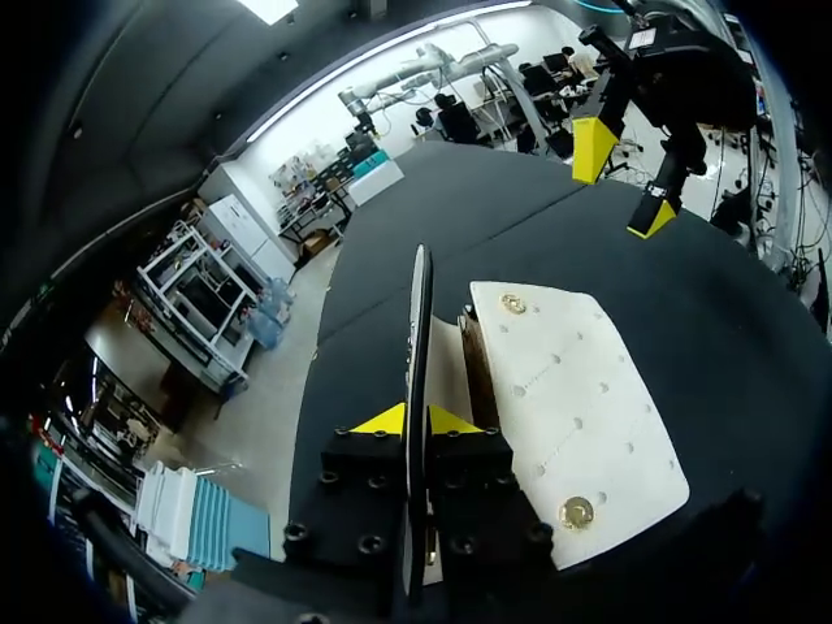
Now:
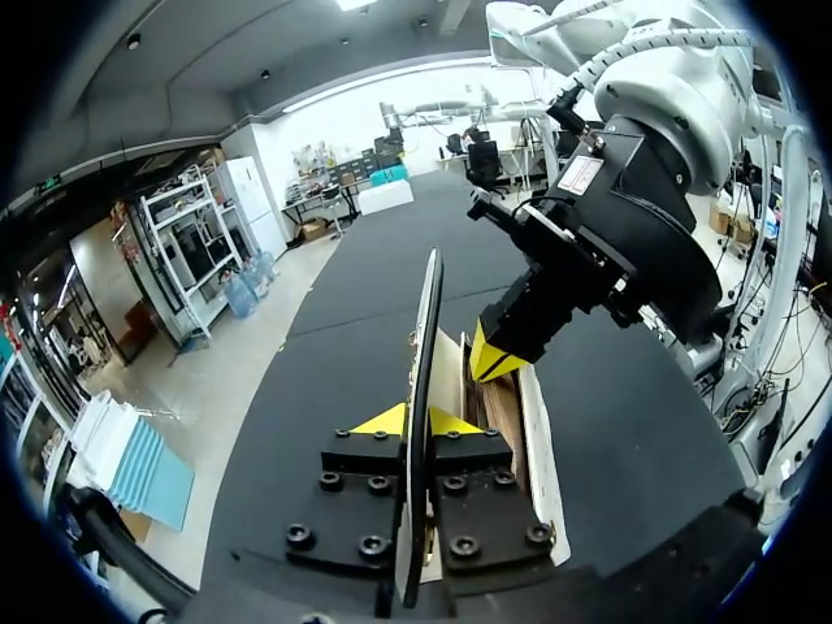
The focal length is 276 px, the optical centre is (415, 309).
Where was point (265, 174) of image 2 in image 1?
[251, 206]
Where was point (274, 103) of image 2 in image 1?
[237, 137]
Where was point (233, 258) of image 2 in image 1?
[246, 294]
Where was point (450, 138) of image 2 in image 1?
[418, 113]
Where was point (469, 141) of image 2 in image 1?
[438, 109]
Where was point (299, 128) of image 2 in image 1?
[269, 151]
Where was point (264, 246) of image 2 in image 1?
[272, 273]
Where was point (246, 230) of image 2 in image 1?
[250, 264]
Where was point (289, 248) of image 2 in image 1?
[298, 268]
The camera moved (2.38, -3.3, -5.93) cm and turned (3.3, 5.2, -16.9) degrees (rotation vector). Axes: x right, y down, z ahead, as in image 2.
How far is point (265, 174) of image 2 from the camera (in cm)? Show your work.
Same point in image 1: (251, 206)
Lens distortion: too large to triangulate
Depth by eye ≈ 405.0 cm
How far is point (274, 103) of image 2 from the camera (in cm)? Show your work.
Same point in image 1: (237, 137)
Lens distortion: too large to triangulate
Depth by eye ≈ 351.2 cm
